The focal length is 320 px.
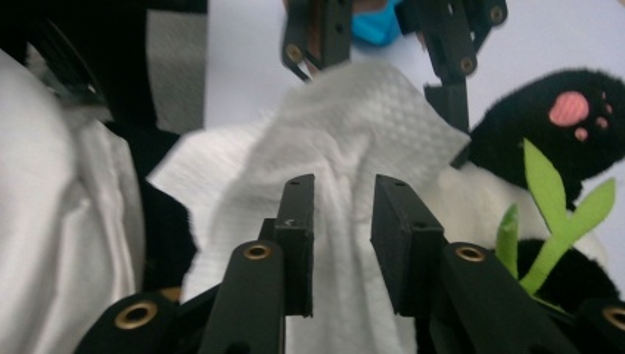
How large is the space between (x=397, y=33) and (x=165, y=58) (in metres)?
1.36

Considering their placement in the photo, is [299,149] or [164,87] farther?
[164,87]

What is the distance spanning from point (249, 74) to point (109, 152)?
15.6 centimetres

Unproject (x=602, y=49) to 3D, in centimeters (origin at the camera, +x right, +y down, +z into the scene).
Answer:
(31.6, -13.9, 34.7)

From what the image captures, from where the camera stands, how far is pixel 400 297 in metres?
0.07

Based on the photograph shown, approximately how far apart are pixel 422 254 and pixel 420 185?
50mm

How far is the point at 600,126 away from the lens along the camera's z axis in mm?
109

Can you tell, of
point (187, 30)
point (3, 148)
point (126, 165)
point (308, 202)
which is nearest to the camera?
point (308, 202)

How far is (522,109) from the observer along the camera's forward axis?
0.405ft

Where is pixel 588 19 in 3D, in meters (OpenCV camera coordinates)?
(0.327, -0.186, 0.377)

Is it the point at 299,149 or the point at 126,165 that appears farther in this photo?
the point at 126,165

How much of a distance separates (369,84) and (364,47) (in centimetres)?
26.2

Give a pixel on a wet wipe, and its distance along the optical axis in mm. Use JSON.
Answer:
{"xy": [347, 155], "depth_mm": 117}

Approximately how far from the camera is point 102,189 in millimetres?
286

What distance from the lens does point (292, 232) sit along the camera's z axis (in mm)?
71

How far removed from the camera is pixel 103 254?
256 mm

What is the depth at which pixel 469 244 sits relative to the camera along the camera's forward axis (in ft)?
0.23

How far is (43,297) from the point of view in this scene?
8.72 inches
